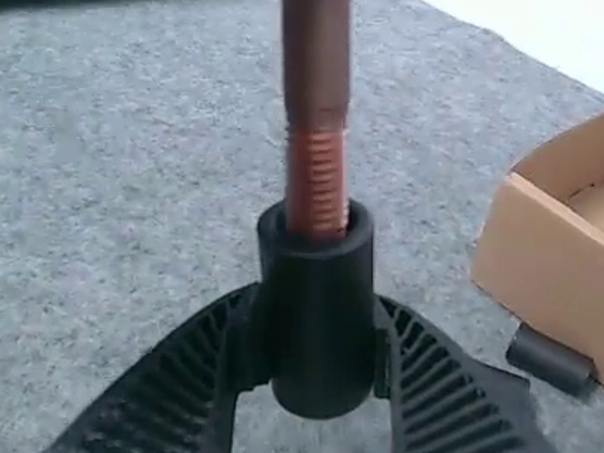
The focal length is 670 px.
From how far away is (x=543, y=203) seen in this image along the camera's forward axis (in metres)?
0.281

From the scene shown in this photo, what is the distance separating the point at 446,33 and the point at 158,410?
1.628 feet

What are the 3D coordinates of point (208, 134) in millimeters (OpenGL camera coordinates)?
(-55, 54, -401)

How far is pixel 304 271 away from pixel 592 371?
9.17 inches

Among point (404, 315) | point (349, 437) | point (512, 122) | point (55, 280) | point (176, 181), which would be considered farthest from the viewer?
point (512, 122)

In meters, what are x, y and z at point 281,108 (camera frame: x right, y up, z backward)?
(-0.013, 0.076, -0.430)

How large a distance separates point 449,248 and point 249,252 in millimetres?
105

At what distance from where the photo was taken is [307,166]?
10.8cm

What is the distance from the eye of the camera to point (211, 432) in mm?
95

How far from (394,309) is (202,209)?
0.239 meters

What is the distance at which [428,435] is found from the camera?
3.64 inches

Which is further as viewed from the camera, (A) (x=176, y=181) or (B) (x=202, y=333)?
(A) (x=176, y=181)

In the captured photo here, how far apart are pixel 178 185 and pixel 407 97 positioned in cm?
17.9

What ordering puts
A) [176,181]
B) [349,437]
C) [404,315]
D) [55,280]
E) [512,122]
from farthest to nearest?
1. [512,122]
2. [176,181]
3. [55,280]
4. [349,437]
5. [404,315]

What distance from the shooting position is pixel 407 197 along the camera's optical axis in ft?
1.243

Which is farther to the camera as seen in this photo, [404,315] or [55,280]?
[55,280]

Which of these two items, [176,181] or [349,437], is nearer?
[349,437]

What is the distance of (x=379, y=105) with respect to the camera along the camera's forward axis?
44.5cm

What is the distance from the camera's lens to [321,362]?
12.1cm

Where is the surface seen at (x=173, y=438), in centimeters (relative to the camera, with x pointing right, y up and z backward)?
(-1.7, -2.8, -9.2)

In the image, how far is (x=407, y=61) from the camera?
0.494 metres

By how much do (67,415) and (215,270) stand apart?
0.296 ft

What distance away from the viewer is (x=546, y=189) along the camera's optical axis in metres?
0.347
